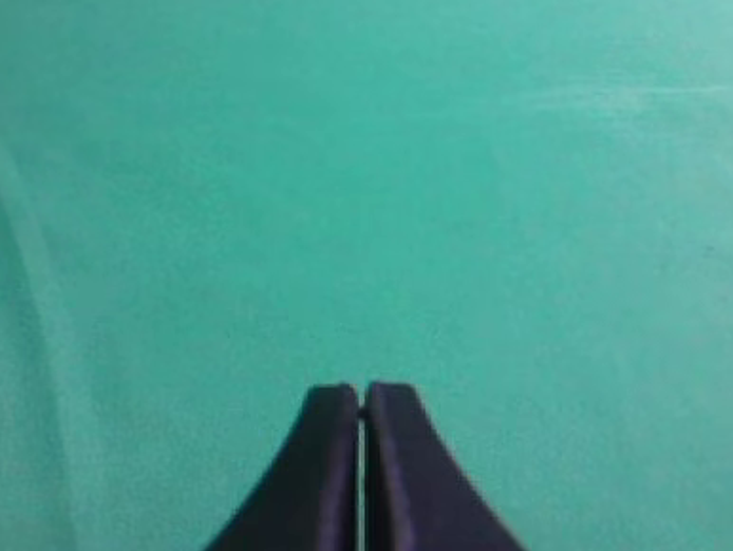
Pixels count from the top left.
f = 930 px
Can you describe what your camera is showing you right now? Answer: I see a plain teal-green surface filling the view, with a faint lighter band down the left side and a pale streak toward the upper right. My two dark gripper fingers reach in from the bottom edge. There are no separate objects on the surface that I can make out.
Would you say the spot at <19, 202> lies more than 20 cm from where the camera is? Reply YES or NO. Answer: YES.
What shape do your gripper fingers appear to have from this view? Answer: They look like long wedges that taper toward blunt tips.
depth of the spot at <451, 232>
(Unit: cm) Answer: ~33.2 cm.
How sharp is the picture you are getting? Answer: Soft and slightly blurry
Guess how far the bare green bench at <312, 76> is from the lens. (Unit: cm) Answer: ~39.6 cm.
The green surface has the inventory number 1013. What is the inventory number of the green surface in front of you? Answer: The green surface's inventory number is 1013.
